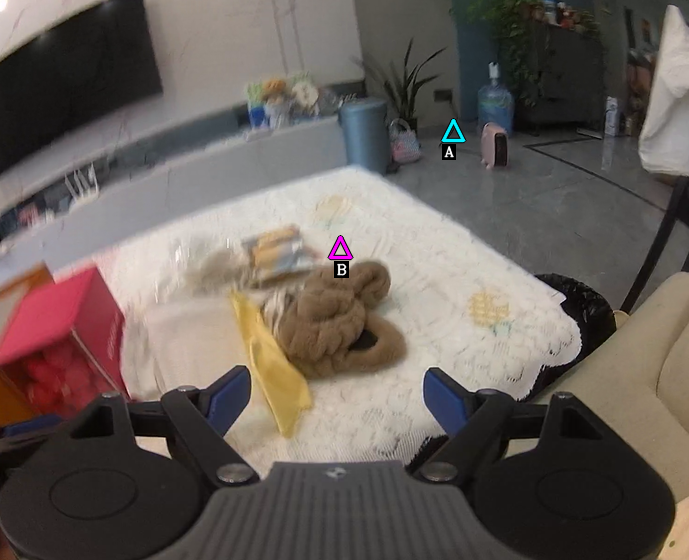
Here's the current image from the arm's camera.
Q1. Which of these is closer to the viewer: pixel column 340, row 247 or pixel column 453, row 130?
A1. Pixel column 340, row 247.

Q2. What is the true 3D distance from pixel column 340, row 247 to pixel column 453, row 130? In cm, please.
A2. 223.0 cm.

